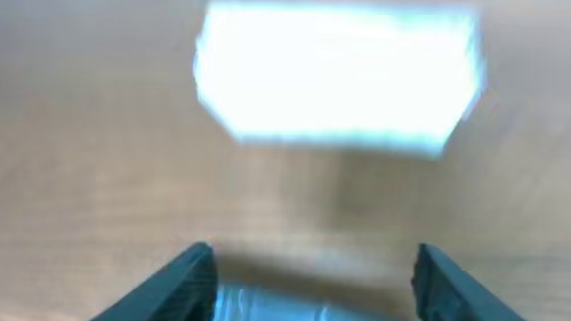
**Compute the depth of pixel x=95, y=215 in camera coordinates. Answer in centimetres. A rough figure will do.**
about 32 centimetres

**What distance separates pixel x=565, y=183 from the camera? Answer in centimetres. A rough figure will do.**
about 25 centimetres

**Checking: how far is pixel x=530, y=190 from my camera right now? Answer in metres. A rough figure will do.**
about 0.25 metres

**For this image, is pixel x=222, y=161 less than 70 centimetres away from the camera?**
yes

